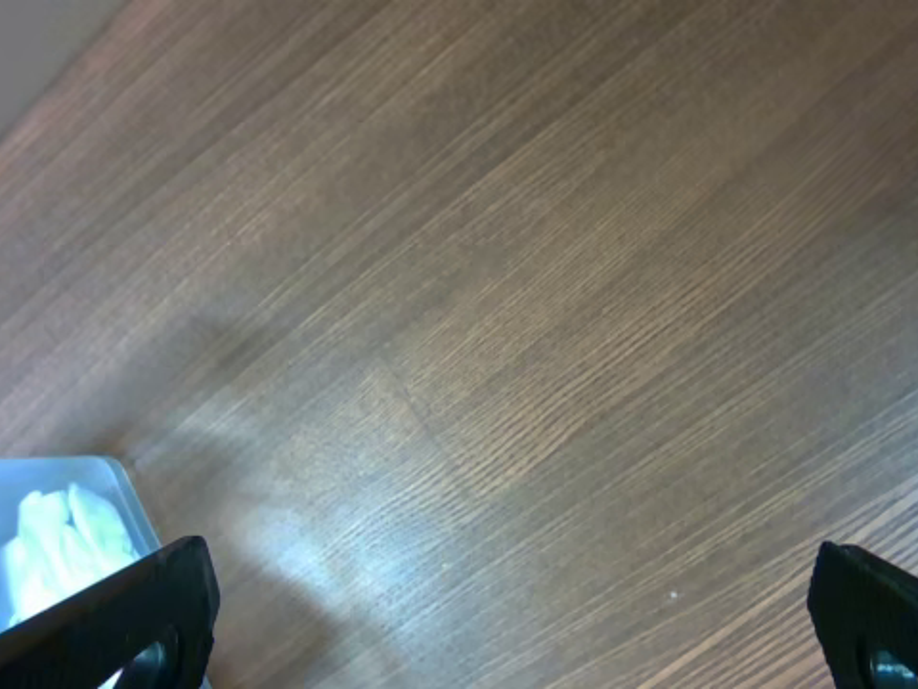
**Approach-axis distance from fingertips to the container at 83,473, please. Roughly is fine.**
The along-axis distance from the fingertips to the container at 83,473 works out to 22 centimetres.

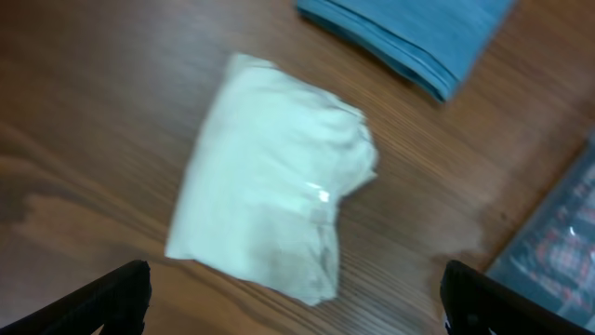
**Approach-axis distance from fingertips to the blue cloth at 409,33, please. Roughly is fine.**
The along-axis distance from the fingertips to the blue cloth at 409,33 works out to 22 centimetres.

